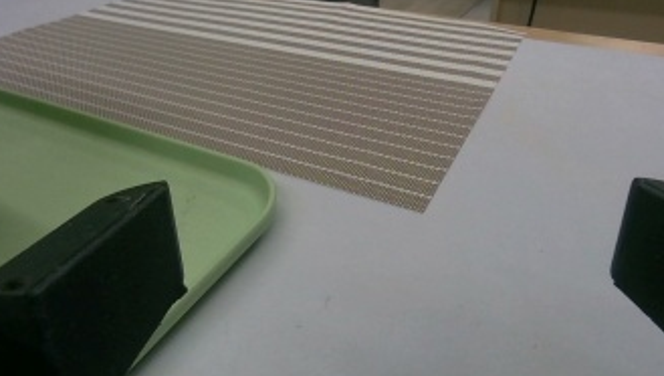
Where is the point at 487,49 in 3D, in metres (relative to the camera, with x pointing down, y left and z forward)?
(-0.120, -0.135, 0.375)

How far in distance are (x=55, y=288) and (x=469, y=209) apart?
0.183 m

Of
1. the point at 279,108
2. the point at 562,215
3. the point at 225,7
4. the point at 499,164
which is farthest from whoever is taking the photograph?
the point at 225,7

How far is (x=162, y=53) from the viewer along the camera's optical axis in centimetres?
39.7

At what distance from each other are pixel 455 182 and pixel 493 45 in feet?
0.702

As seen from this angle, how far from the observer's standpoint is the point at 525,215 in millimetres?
203

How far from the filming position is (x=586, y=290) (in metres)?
0.165

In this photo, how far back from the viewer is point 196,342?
163 millimetres

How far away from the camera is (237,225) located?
206mm

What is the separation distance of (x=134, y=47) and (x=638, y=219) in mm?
429

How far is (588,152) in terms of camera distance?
0.793ft

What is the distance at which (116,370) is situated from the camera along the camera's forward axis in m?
0.071

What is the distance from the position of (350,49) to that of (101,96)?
0.198 metres

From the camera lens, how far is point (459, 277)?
0.578ft

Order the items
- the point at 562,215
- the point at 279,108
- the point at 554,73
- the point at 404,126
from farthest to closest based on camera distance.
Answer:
the point at 554,73, the point at 279,108, the point at 404,126, the point at 562,215

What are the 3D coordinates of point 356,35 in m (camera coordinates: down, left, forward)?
(-0.142, -0.024, 0.415)

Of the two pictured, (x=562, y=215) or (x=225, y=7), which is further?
(x=225, y=7)

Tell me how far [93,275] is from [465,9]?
3.114 meters

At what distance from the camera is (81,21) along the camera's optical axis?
48.1 cm

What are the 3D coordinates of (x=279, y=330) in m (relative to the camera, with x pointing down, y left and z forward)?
(0.053, 0.019, 0.164)

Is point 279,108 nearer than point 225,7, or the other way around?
point 279,108

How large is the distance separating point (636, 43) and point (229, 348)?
0.488 metres

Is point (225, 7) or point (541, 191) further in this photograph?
point (225, 7)
